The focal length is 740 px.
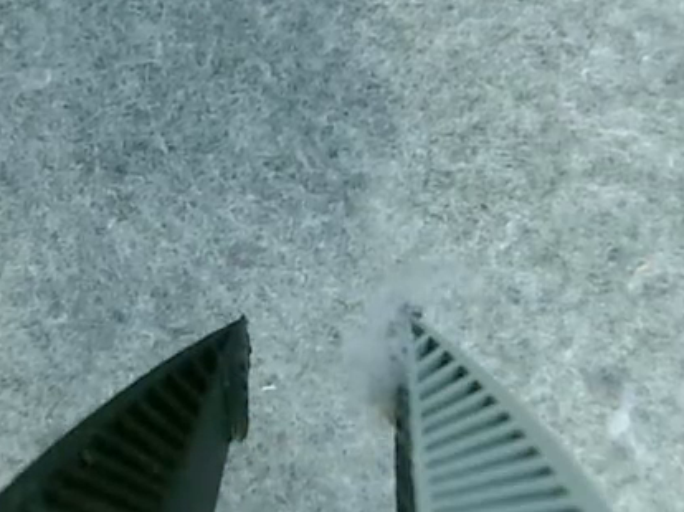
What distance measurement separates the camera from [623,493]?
16.6cm

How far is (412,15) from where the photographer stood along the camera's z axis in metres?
0.163

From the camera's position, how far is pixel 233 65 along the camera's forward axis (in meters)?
0.163

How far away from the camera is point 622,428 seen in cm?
16.5

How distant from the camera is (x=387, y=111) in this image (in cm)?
16.3

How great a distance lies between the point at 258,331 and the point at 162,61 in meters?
0.064

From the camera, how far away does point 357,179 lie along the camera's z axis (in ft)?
0.537

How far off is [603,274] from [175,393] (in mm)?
96

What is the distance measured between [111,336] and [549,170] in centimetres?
10.3

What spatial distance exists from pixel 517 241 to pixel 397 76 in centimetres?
4.4

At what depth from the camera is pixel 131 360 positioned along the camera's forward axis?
0.165m

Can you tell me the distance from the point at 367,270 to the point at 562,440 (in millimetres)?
54

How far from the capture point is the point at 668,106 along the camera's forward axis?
16.4 cm

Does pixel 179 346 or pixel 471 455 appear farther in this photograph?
pixel 179 346

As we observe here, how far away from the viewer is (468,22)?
163 millimetres

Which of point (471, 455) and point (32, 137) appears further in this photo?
point (32, 137)

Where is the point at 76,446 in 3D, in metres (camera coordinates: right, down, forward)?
(-0.036, 0.026, 0.099)

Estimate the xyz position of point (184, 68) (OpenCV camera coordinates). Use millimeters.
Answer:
(-35, -42, 163)

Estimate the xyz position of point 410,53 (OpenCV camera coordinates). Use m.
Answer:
(0.015, -0.044, 0.163)

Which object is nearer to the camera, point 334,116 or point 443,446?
point 443,446

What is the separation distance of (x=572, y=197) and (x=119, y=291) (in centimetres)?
10.1
